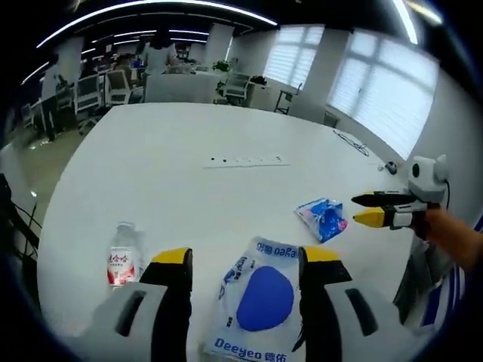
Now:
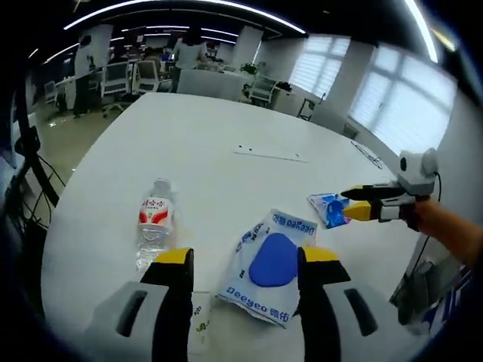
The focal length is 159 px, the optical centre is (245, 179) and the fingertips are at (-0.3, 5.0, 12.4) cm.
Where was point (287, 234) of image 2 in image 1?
[275, 265]
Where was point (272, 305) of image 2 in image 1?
[266, 348]
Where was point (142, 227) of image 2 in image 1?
[111, 286]
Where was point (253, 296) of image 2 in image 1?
[245, 343]
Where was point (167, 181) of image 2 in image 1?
[130, 225]
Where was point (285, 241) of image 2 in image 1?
[274, 274]
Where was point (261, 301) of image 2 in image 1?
[254, 348]
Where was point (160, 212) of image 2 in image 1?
[125, 270]
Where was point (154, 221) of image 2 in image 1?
[121, 282]
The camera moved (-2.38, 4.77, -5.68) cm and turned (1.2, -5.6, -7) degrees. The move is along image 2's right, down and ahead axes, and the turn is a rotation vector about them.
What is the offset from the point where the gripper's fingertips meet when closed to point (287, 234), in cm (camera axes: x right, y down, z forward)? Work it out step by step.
Match in image 1: (275, 265)
Lens distortion: too large to triangulate
Depth ≈ 28.0 cm
Right of the camera ≈ 7.8 cm
Down from the camera ≈ 10.3 cm
From the fingertips = (right, down, depth) - fingertips = (7.8, 10.3, 28.0) - (-0.3, 5.0, 12.4) = (8.1, 5.3, 15.6) cm
Between the fingers? no
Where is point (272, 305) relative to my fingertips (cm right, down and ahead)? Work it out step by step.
Match in image 1: (266, 348)
Lens distortion: too large to triangulate
Depth ≈ 15.9 cm
Right of the camera ≈ 3.5 cm
Down from the camera ≈ 16.5 cm
From the fingertips = (right, down, depth) - fingertips = (3.5, 16.5, 15.9) - (-0.3, 5.0, 12.4) = (3.8, 11.5, 3.5) cm
Between the fingers? no
